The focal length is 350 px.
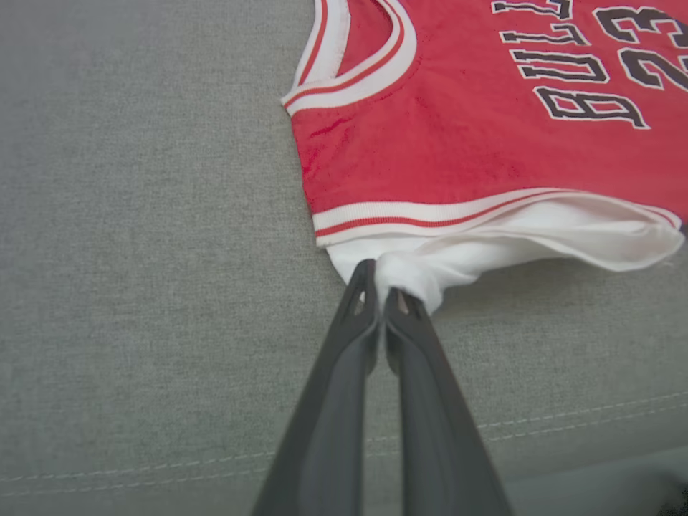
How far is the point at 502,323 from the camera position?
16.3 cm

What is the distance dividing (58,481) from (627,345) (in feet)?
0.852

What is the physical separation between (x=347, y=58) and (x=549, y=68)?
5.15 inches

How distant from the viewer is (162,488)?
144mm

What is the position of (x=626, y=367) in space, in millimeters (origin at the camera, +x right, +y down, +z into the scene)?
(137, 53, 160)

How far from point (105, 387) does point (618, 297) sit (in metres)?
0.244

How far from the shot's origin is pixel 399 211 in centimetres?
17.3

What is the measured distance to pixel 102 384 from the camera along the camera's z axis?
0.503ft

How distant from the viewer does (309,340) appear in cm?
16.0

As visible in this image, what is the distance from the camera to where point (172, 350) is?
6.21 inches

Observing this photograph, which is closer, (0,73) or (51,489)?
(51,489)

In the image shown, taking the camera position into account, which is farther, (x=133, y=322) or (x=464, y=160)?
(x=464, y=160)

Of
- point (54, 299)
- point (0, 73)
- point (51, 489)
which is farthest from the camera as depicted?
point (0, 73)

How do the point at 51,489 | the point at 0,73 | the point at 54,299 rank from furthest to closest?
the point at 0,73 → the point at 54,299 → the point at 51,489

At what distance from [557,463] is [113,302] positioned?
211 mm

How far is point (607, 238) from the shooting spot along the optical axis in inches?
5.27

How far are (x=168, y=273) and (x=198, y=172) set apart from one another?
0.178 feet

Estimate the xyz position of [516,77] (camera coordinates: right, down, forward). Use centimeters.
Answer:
(10.9, -11.4, 20.8)

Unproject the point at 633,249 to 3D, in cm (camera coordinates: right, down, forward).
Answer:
(11.9, -0.3, 13.4)

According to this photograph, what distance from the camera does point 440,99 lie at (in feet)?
0.648

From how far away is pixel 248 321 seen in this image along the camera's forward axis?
16.2cm

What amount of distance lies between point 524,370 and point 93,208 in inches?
8.72

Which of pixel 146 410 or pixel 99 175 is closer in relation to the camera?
pixel 146 410
